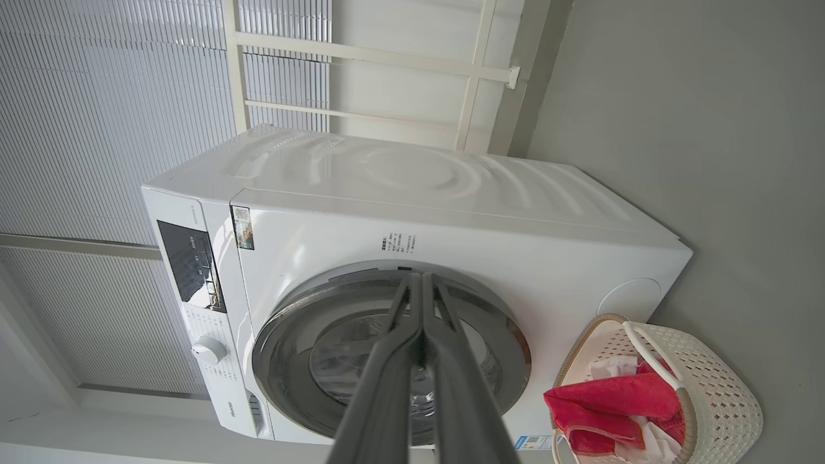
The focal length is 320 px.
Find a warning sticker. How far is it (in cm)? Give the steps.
Position in the image: (396, 242)
Edge pixels: (382, 241), (416, 244)
Span in the image = √((416 - 382)² + (244 - 241)²) = 34 px
Real span ≈ 4.8 cm
Distance = focal length · real span / span in the image = 320 · 4.8 / 34 = 45.2 cm
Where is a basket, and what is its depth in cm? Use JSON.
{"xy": [720, 405], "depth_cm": 35.8}
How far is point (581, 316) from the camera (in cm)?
53.4
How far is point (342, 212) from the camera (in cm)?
43.0
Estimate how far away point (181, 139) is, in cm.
144.1
